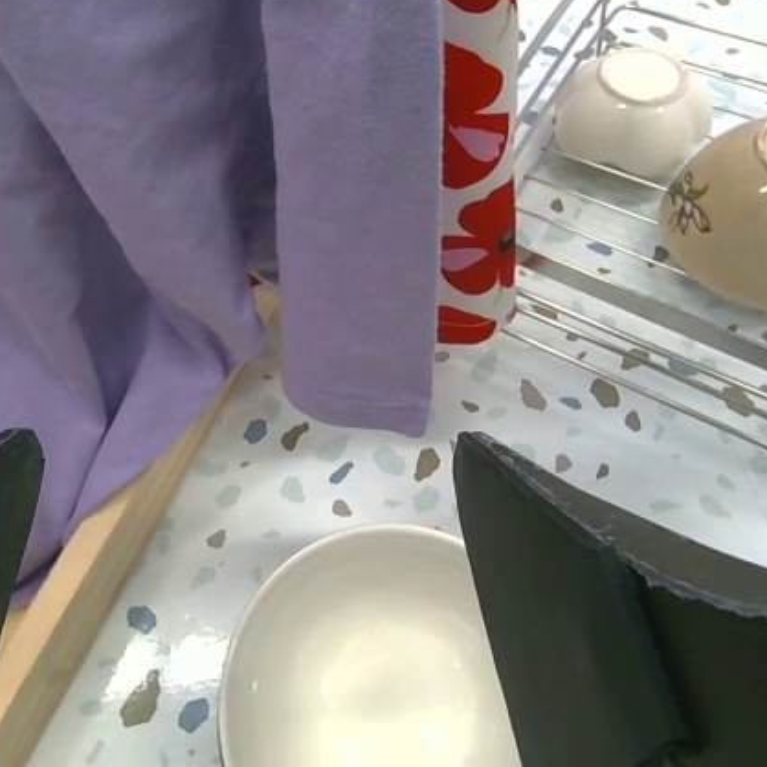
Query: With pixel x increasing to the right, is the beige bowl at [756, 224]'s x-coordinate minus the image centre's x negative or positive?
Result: Positive
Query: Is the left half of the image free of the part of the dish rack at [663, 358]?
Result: Yes
